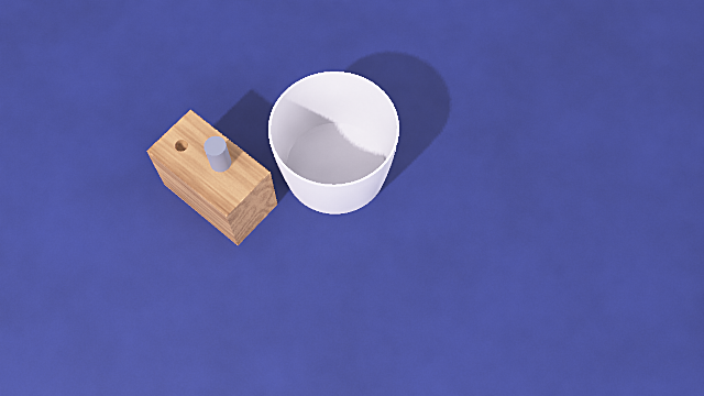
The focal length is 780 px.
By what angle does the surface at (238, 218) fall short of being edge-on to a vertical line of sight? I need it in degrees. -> Roughly 0°
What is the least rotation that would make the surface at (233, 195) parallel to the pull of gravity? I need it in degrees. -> Roughly 90°
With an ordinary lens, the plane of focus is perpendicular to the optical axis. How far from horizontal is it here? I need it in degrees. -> Roughly 24°
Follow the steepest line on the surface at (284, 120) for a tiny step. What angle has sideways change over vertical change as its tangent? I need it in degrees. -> Roughly 6°
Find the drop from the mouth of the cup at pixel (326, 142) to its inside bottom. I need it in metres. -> Roughly 0.05 meters
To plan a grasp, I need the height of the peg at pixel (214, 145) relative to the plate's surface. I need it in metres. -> Roughly 0.02 meters
